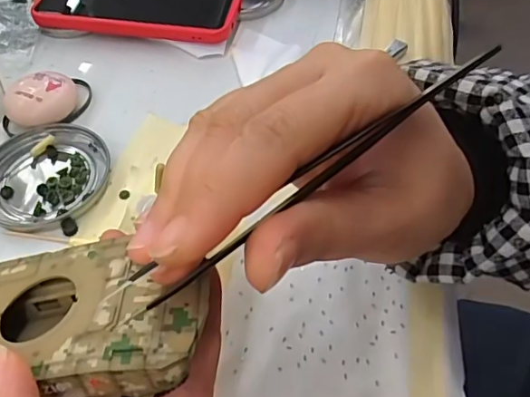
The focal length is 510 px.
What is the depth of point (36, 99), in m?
0.340
